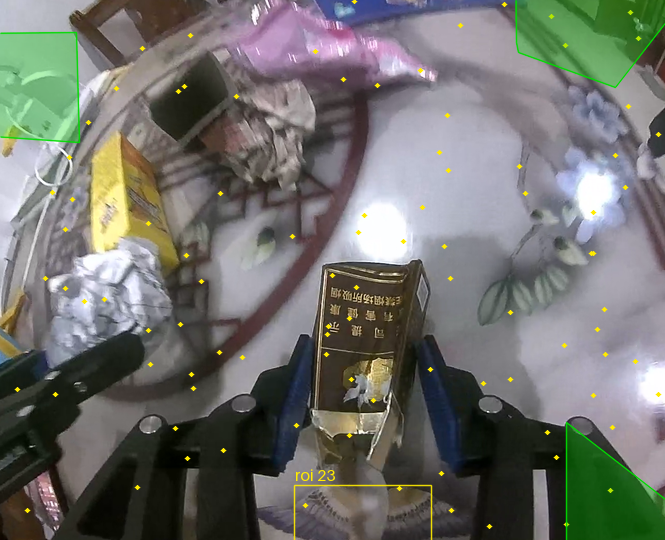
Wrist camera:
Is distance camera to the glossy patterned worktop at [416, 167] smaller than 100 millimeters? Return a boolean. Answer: false
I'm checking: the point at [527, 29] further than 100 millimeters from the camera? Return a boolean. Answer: true
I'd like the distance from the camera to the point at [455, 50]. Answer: 225 millimeters
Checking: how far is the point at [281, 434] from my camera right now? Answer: 71 millimeters
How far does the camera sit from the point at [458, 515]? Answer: 118 millimeters
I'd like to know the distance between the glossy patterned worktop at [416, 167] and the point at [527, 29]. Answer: 252 millimeters
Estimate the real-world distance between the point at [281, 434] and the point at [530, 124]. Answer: 241 millimeters
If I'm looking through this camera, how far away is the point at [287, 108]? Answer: 165 millimeters
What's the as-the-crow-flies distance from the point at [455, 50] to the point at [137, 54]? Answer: 649 millimeters
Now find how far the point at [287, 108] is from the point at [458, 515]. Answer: 242 millimeters
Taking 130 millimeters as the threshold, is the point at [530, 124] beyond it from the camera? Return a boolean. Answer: true
